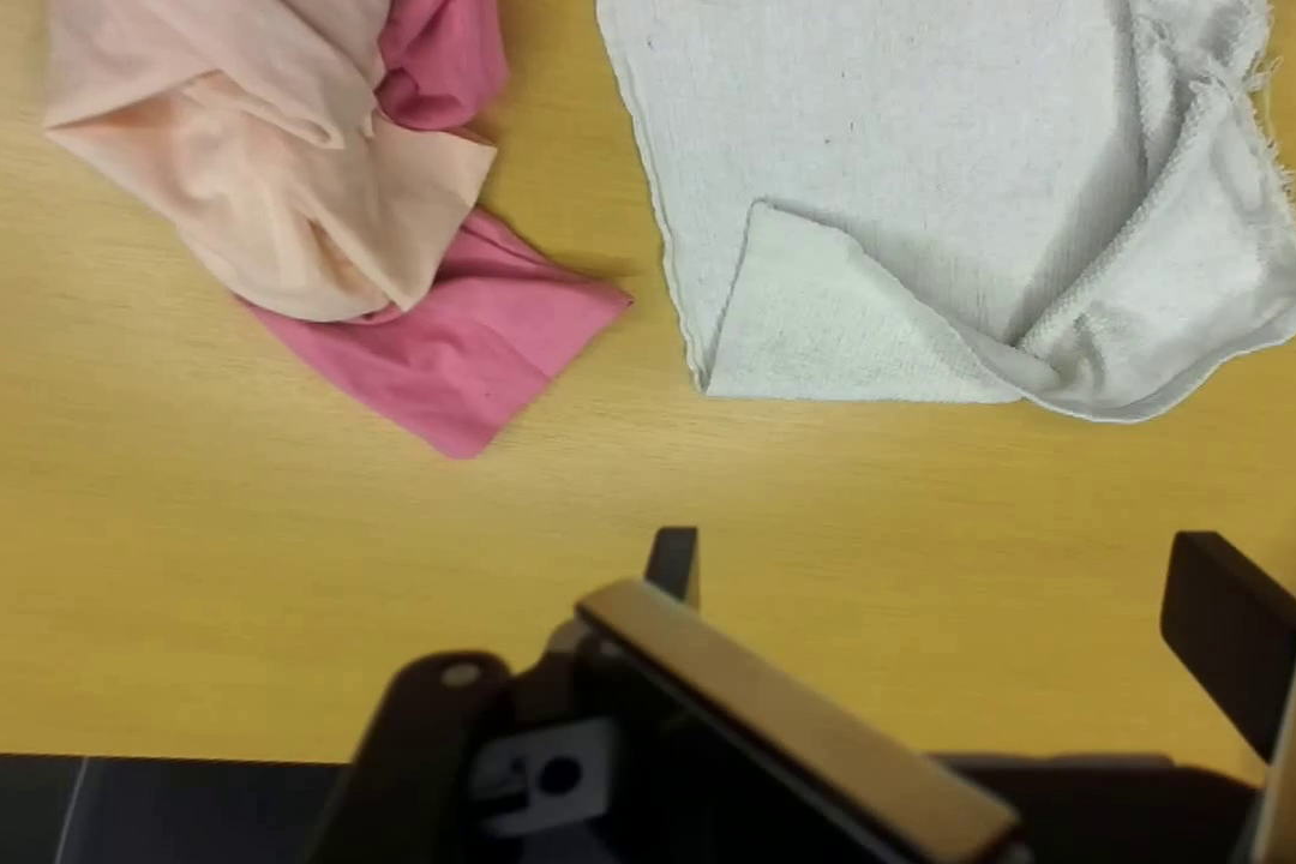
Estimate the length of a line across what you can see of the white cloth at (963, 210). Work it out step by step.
True size ≈ 35.9 cm
Opposite edges: (655, 210), (1293, 210)
Apparent size = 1293 - 655 = 638 px
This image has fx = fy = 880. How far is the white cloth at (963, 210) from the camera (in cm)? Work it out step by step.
Depth = focal length × true size / apparent size = 880 × 35.9 / 638 = 49.5 cm
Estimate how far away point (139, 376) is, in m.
0.533
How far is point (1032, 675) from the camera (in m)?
0.745
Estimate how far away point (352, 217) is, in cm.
42.0
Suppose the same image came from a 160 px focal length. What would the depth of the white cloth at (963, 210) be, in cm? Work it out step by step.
Depth = focal length × true size / apparent size = 160 × 35.9 / 638 = 9.0 cm
